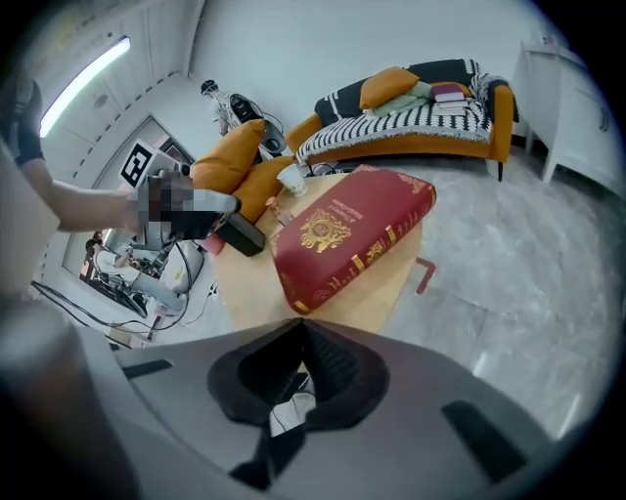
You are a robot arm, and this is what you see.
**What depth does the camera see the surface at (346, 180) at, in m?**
0.283 meters from the camera.

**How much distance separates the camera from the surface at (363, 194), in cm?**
About 23.3 centimeters from the camera.

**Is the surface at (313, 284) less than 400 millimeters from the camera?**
yes

